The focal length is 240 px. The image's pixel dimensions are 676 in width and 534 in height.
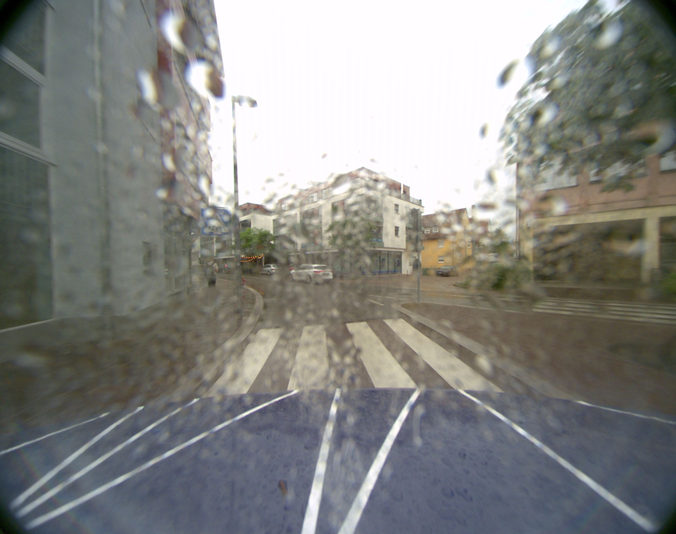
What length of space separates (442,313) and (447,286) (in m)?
9.43

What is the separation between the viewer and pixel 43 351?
424cm

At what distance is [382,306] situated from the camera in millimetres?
8633

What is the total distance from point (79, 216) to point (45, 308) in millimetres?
1844

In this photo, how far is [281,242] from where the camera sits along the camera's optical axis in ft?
138

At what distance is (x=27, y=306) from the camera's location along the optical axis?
4.44 meters

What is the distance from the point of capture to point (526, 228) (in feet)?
40.0

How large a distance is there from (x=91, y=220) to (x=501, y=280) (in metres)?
14.5

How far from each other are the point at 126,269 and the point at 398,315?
6563mm

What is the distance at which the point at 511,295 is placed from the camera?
11.0 meters

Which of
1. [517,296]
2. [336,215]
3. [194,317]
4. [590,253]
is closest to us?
[194,317]

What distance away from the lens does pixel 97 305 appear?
15.1 feet

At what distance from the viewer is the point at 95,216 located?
14.5 feet

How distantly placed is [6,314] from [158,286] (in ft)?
8.29

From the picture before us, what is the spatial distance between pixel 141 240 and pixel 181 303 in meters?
5.13

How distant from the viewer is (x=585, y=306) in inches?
325

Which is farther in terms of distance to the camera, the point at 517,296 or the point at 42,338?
the point at 517,296

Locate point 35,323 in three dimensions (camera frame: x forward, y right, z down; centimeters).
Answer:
(444, -568, 102)

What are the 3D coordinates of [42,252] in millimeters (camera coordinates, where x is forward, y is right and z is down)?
(4425, -5534, -316)

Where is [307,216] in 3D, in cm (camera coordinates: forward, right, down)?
(3603, -476, -804)

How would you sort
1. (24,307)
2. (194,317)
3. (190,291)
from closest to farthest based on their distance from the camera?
(24,307) → (194,317) → (190,291)

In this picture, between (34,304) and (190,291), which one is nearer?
(34,304)

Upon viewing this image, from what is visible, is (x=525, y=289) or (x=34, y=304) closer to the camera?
(x=34, y=304)
